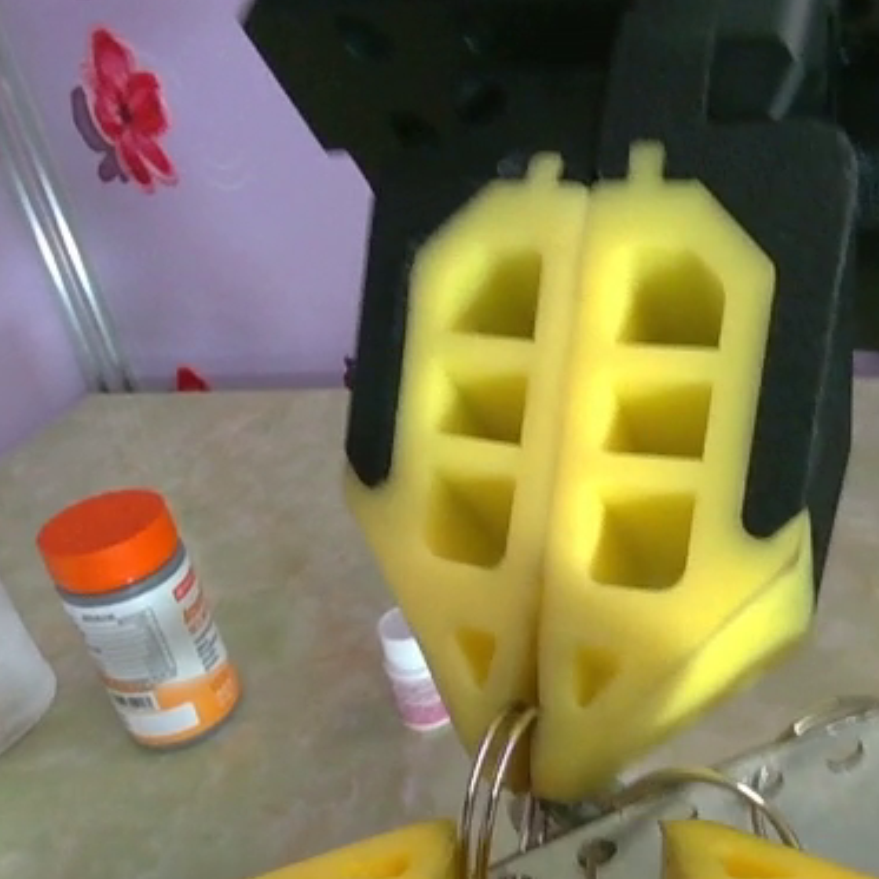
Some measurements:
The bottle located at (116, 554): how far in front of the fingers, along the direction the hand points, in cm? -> 24.0 cm
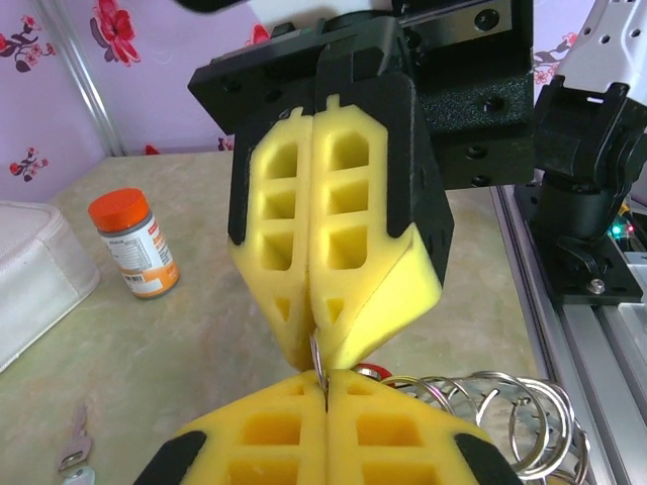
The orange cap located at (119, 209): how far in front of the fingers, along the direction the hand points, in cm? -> 26.4 cm
